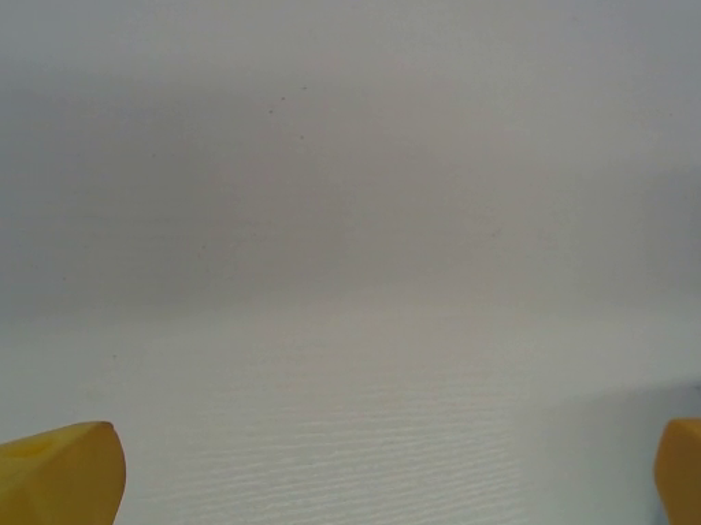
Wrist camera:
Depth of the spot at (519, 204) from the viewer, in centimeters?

Close to 25.6 centimeters.

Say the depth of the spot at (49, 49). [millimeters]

Looks like 217 millimeters.

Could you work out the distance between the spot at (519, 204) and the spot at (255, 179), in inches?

About 4.9 inches.

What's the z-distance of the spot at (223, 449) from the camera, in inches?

Approximately 7.9 inches.

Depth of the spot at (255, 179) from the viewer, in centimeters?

Somewhere near 22.7 centimeters.

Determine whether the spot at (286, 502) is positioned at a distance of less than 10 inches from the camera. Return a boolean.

True

